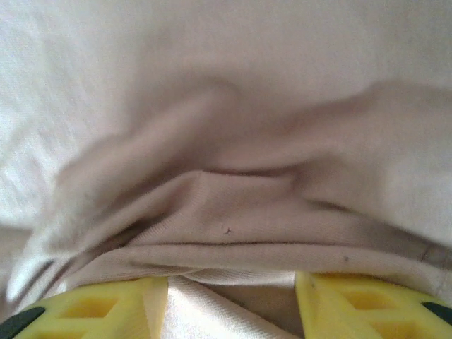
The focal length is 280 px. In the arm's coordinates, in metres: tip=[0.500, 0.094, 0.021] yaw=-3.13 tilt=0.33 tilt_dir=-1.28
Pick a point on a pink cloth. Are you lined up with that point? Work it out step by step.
Pink cloth: at (233, 212)
Where the gripper would land: (231, 274)
Gap right in the picture: about 0.001 m
Gap up in the picture: about 0.023 m
Picture right, in the arm's axes = (cos(yaw), sin(yaw)) = (cos(-3.13), sin(-3.13)) = (-1.000, -0.012)
Picture up, in the arm's axes = (-sin(yaw), cos(yaw)) = (0.012, -1.000)
Move = gap right * picture right + gap up * picture up = 0.001 * (-1.000, -0.012) + 0.023 * (0.012, -1.000) = (-0.001, -0.023) m
Goal = tip + move = (0.500, 0.094) + (-0.001, -0.023) = (0.499, 0.071) m
Length of the move = sqrt((-0.001)^2 + (-0.023)^2) = 0.023 m
Lined up (within 0.02 m)? 0.023 >= 0.02, so no
